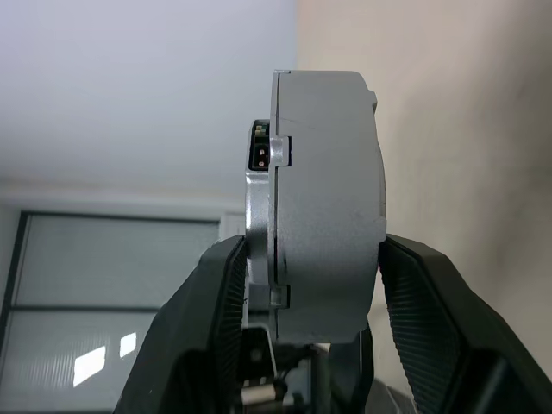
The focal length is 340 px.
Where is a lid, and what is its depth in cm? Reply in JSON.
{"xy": [331, 198], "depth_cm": 9.1}
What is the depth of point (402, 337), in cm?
8.2
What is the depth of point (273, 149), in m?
0.095
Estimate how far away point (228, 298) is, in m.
0.073
